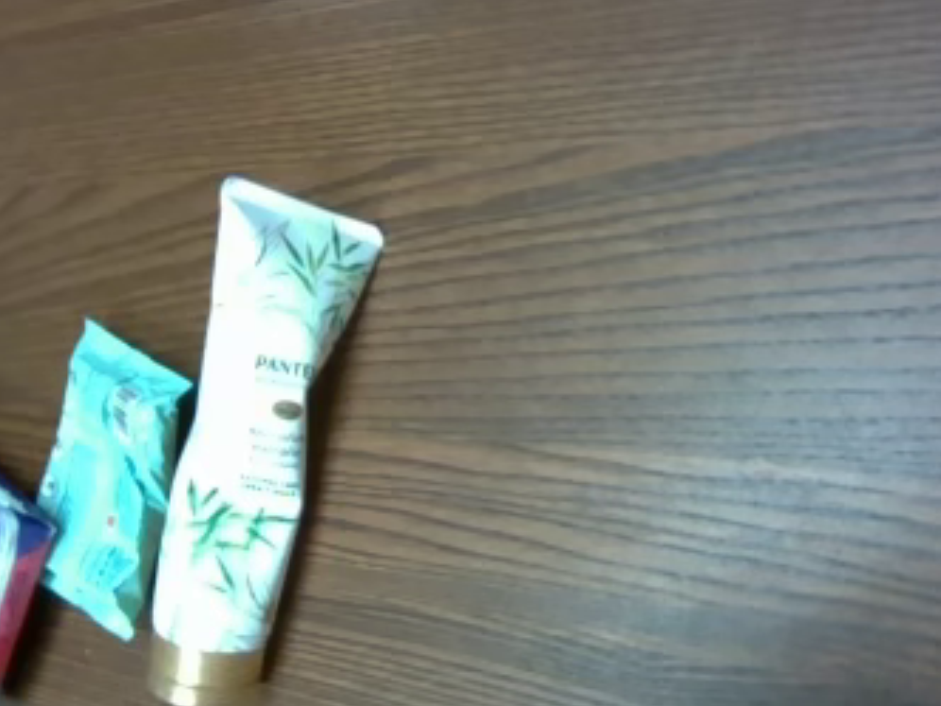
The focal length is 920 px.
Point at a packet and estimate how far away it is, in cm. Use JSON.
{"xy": [103, 489], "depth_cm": 42.5}
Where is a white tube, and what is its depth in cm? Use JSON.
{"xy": [293, 253], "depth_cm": 36.6}
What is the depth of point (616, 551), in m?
0.345
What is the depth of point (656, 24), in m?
0.355
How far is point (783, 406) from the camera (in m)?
0.323
